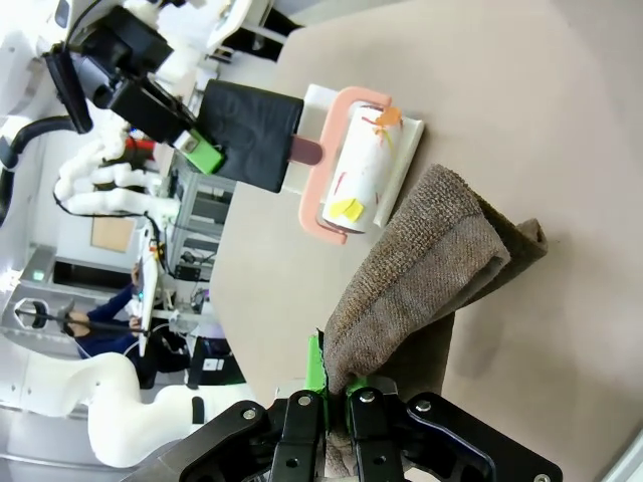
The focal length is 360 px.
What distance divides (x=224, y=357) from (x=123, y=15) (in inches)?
77.80

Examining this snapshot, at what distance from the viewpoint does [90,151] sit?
178.0 cm

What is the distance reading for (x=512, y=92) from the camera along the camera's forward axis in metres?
0.247

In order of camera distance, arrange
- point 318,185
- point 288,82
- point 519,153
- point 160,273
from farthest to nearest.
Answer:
point 160,273 → point 288,82 → point 318,185 → point 519,153

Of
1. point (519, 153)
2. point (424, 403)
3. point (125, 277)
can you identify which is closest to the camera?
point (424, 403)

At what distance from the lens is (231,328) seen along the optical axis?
0.643m

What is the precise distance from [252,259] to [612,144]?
533 millimetres

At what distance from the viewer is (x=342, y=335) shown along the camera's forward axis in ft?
0.377

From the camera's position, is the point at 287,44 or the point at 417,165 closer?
the point at 417,165

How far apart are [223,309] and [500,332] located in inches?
22.03

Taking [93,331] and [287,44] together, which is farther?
[93,331]

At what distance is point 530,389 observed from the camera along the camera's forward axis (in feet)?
0.670

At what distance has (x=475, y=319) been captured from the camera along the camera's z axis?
25.3 cm

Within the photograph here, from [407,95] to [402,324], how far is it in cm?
30.9

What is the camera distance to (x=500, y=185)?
0.824ft

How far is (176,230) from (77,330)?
50.89 inches

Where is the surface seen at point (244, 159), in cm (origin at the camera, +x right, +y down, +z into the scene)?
(-6.6, -7.7, 30.6)

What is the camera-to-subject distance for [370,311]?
11.3 cm

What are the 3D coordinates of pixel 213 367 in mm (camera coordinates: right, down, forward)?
(-609, 675, 1954)

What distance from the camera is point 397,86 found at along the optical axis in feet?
1.198

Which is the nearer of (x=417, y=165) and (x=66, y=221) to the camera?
(x=417, y=165)

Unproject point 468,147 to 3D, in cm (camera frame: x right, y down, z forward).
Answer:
(12.3, -8.4, 28.1)

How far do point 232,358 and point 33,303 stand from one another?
4.128 ft
